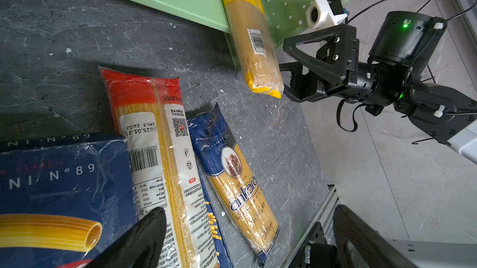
Move the jaws to point at the yellow spaghetti pack @ (250, 37): how far each way in meters?
0.002 metres to the right, 0.073 metres up
Tell me if the tool tip is pointed at the red spaghetti pack @ (160, 143) with no more than 0.05 metres of miss. (Y/N)
N
Would a move to the left bring the gripper in line with the wide Barilla box @ (54, 175)? (Y/N)
Y
How far must you still advance to be level with the red spaghetti pack @ (160, 143) in meters?
roughly 0.105 metres
how much further forward from the jaw tips to the yellow spaghetti pack @ (250, 37)
Use meters.
roughly 0.198 metres
If the end effector travels 0.03 metres straight along where it's pointed, does it stop short of the wide Barilla box @ (54, 175)? (Y/N)
Y
